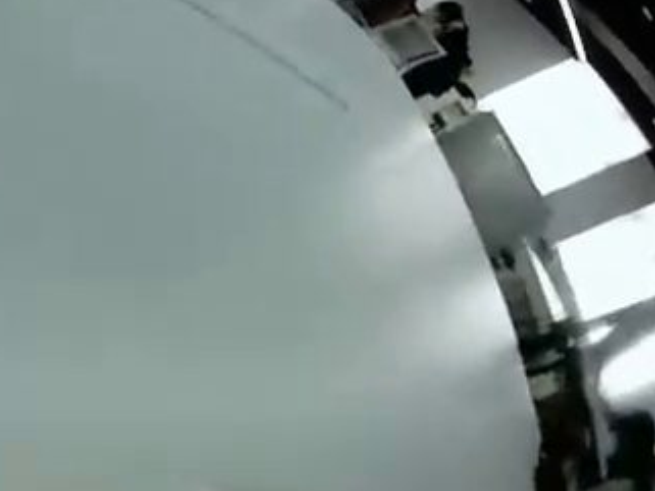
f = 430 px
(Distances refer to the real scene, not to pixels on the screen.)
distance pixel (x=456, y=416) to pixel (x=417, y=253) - 167 mm
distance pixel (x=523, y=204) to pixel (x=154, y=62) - 1456 mm
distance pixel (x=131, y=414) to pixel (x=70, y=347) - 31 mm
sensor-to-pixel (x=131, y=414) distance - 125 mm
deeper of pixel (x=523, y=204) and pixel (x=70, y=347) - pixel (x=523, y=204)
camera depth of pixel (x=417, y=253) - 435 mm
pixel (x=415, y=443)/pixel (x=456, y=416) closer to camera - pixel (x=415, y=443)
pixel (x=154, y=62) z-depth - 237 mm
